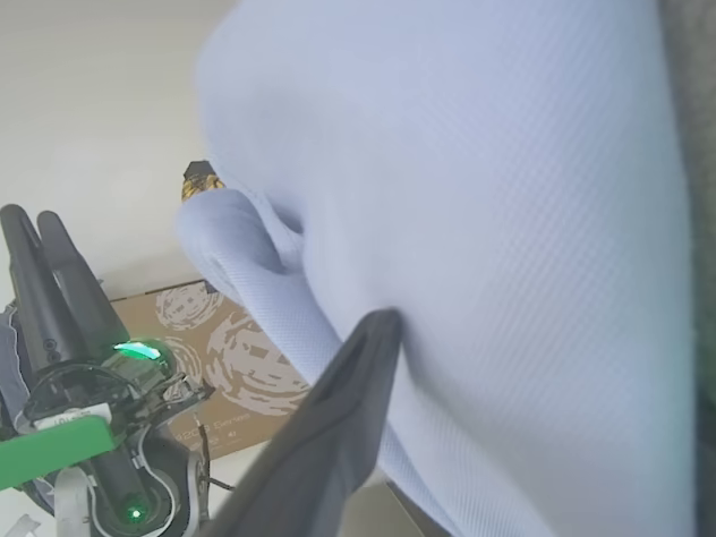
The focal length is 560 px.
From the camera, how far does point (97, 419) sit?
345mm

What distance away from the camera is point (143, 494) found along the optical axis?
345 millimetres

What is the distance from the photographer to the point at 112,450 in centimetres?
34.6

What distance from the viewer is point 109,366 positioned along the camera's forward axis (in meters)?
0.365
